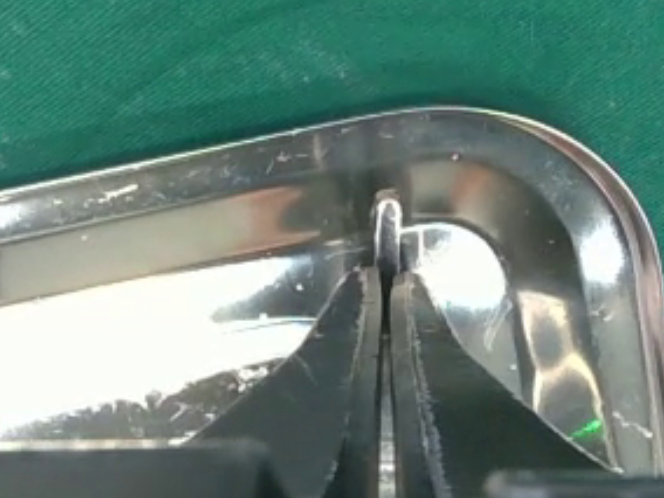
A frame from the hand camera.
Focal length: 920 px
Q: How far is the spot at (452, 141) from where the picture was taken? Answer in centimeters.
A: Around 13.8 cm.
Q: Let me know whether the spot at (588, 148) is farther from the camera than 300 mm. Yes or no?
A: no
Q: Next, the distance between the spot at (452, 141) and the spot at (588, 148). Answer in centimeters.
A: approx 2.2 cm
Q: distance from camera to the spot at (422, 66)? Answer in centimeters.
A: I'd say 13.7 cm.
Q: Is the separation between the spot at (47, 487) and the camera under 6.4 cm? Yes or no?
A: yes
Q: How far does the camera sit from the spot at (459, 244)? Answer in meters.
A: Looks like 0.144 m.
